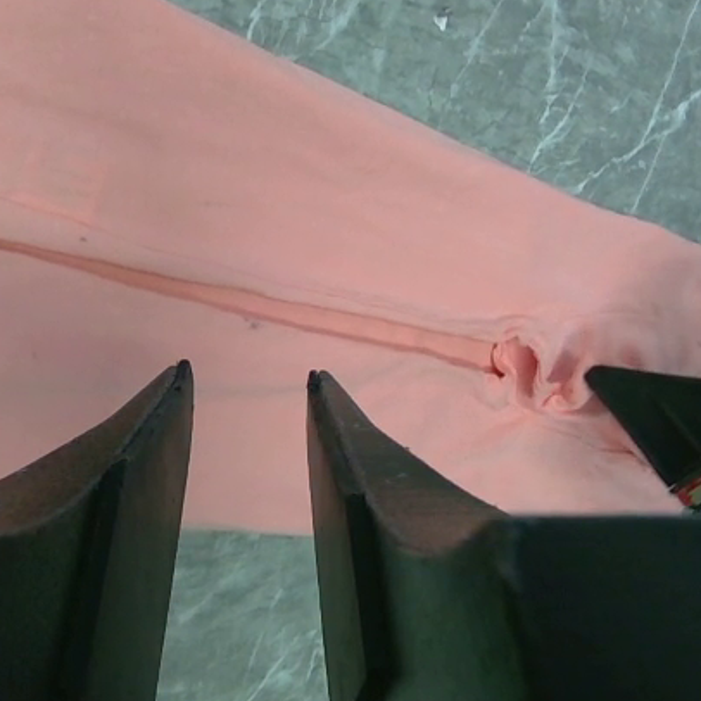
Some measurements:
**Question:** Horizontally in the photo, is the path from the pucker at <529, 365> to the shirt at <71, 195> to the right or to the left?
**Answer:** Left.

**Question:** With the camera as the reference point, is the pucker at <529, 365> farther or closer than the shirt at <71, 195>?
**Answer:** Farther.

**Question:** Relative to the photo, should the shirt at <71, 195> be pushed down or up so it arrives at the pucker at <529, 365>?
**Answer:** Down.

